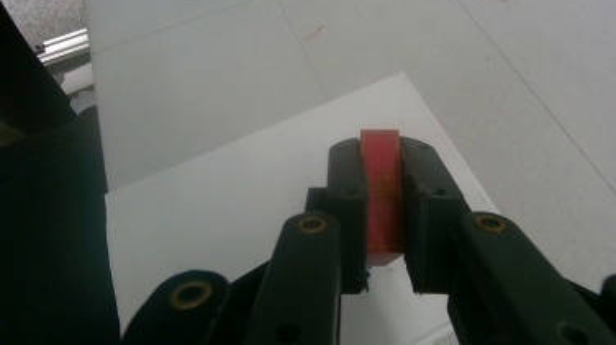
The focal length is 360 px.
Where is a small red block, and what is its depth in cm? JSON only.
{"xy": [380, 167], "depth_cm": 9.9}
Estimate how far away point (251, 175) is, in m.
0.157
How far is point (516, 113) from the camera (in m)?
0.166
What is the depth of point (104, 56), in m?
0.191
